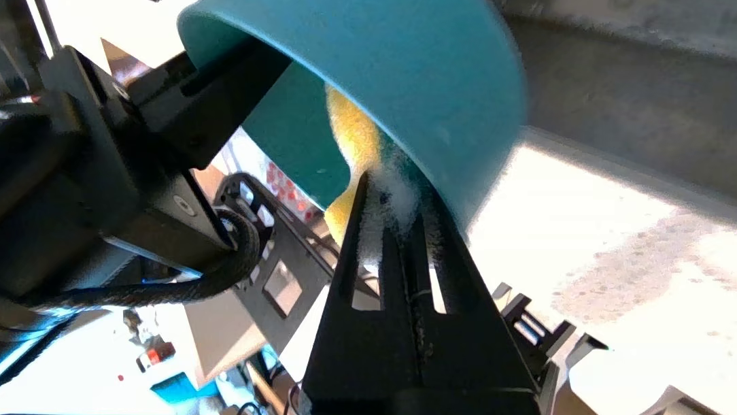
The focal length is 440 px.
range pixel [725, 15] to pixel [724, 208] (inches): 8.7
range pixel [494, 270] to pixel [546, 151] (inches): 3.7
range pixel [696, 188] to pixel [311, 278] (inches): 15.7
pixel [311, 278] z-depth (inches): 20.7
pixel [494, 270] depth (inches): 11.6
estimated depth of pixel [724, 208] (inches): 7.6
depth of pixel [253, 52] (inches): 6.3
